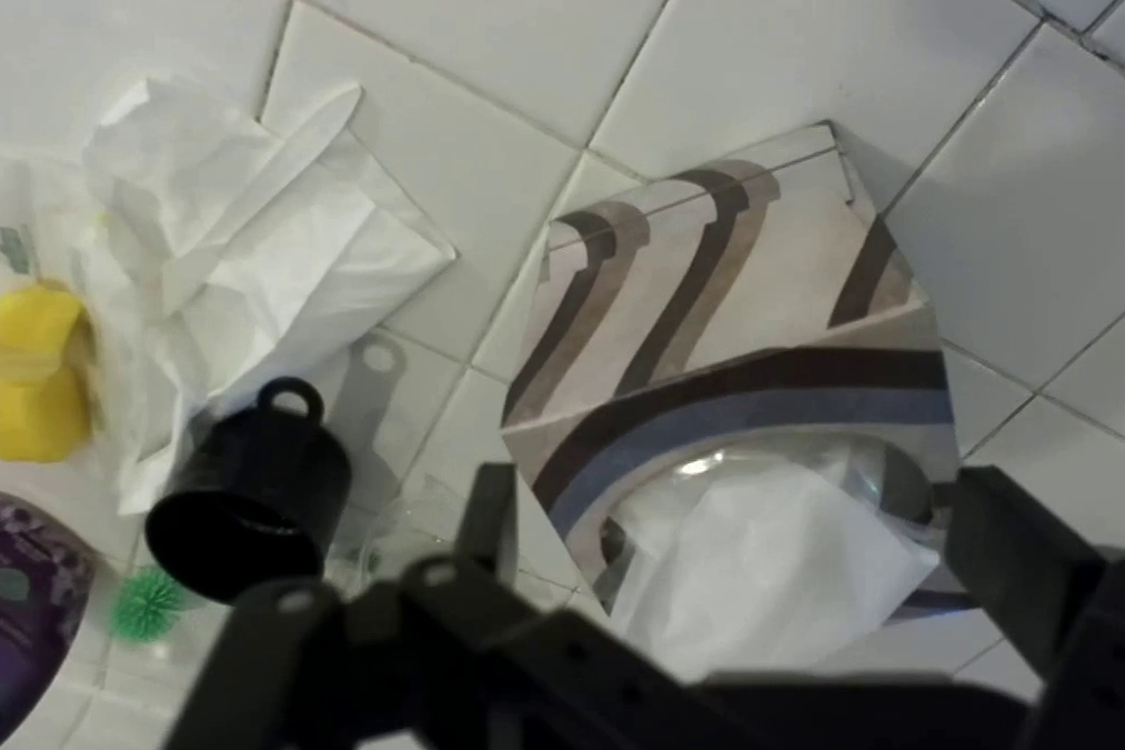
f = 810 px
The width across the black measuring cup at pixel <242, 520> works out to 7.3 centimeters.
